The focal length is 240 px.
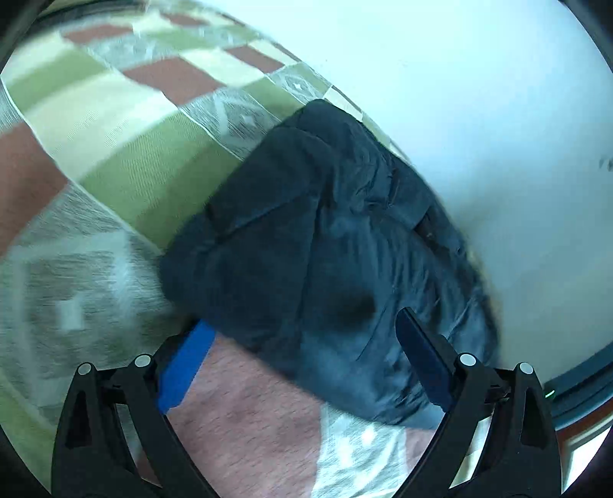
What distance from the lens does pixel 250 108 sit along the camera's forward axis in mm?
223

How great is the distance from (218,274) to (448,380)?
0.354ft

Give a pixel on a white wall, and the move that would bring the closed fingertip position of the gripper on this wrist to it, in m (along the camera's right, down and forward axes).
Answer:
[460,96], offset (0.419, -0.447, 0.305)

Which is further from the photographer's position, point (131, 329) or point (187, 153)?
point (187, 153)

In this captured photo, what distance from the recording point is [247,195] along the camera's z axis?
13.5 cm

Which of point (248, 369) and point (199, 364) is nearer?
point (199, 364)

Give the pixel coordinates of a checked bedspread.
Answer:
[115,115]

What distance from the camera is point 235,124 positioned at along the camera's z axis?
0.643 feet

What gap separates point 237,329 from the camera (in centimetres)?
10.4

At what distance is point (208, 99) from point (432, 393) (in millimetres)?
278

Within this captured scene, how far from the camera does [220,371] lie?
105 millimetres

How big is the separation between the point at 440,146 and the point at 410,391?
0.659 metres

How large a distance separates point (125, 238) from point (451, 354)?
161mm

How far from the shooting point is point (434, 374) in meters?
0.073

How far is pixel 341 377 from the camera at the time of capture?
123 millimetres

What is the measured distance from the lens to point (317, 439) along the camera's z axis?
0.379ft

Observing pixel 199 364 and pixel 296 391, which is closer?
pixel 199 364

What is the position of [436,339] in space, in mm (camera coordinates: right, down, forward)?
(56, 39, 84)

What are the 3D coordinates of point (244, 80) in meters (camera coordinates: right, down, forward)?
(-0.082, -0.223, 0.248)

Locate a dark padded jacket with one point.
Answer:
[326,230]
